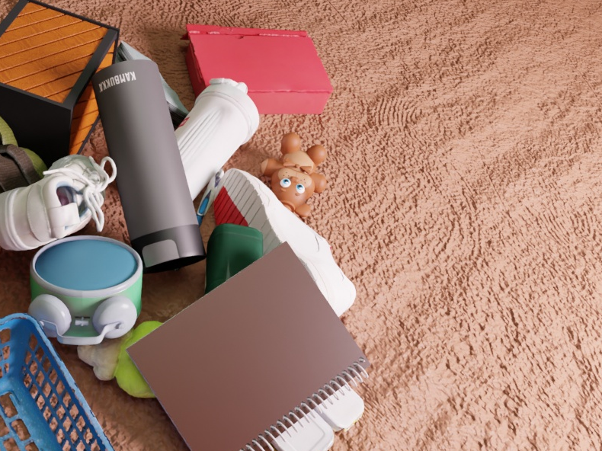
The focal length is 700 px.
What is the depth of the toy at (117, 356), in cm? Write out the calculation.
Edges: (78, 348), (154, 396)
True size across the line of sight: about 9.8 cm
Apparent size = sqrt((154 - 78)^2 + (396 - 348)^2) = 90 px
Depth = focal length * true size / apparent size = 700 * 9.8 / 90 = 76.2 cm
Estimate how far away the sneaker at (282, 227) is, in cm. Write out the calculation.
Edges: (218, 188), (356, 292)
True size across the line of sight: about 21.8 cm
Apparent size = sqrt((356 - 218)^2 + (292 - 188)^2) = 173 px
Depth = focal length * true size / apparent size = 700 * 21.8 / 173 = 88.2 cm
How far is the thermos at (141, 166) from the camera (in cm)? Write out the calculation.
Edges: (121, 61), (171, 270)
True size across the line of sight: about 25.3 cm
Apparent size = sqrt((171 - 121)^2 + (270 - 61)^2) = 215 px
Depth = focal length * true size / apparent size = 700 * 25.3 / 215 = 82.4 cm
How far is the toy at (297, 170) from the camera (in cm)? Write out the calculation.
Edges: (322, 145), (278, 199)
True size across the line of sight: about 9.6 cm
Apparent size = sqrt((322 - 278)^2 + (199 - 145)^2) = 70 px
Depth = focal length * true size / apparent size = 700 * 9.6 / 70 = 96.0 cm
